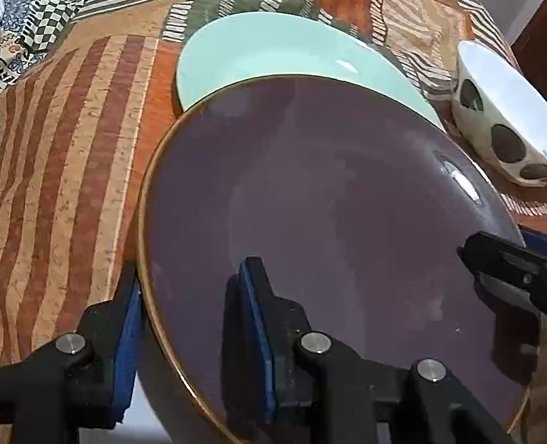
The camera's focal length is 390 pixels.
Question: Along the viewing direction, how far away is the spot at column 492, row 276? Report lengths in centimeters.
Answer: 17.4

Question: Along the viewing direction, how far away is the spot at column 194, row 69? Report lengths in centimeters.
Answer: 19.9

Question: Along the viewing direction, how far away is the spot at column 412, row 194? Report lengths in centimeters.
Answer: 19.1

